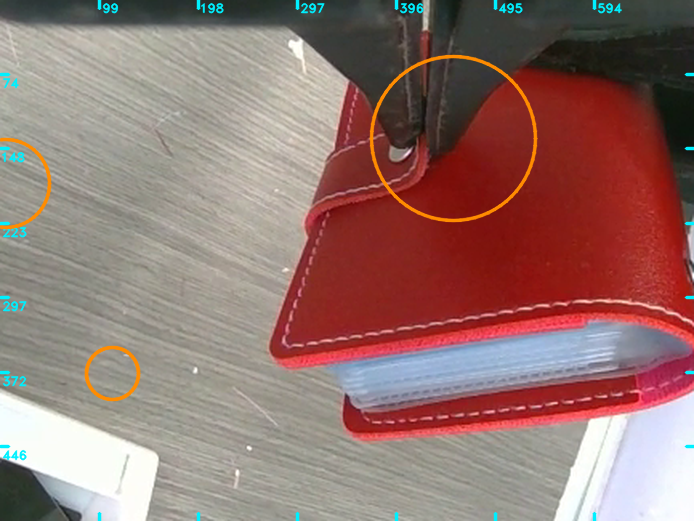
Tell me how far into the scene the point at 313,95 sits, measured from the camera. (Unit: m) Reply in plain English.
Estimated at 0.402m.
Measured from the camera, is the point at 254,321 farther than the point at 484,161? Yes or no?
Yes.
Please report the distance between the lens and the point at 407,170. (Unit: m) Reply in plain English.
Somewhere near 0.136m.
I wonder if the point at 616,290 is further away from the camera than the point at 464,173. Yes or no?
No.
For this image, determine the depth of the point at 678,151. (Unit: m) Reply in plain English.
It's 0.148m away.
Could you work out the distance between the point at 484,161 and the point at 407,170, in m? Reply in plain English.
roughly 0.015m
